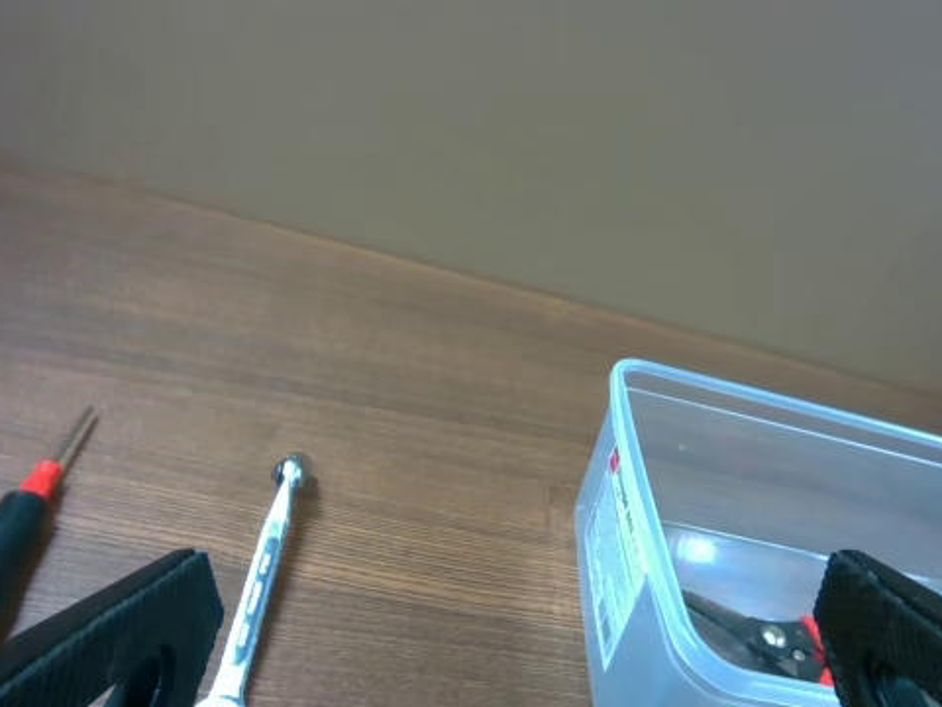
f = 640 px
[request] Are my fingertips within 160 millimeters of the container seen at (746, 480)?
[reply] nope
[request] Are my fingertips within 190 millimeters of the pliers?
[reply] nope
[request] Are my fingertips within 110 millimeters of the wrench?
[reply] nope
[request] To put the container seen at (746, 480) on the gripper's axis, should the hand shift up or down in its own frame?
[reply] down
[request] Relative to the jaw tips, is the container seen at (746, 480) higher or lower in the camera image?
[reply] higher
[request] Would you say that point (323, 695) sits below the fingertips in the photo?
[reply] yep
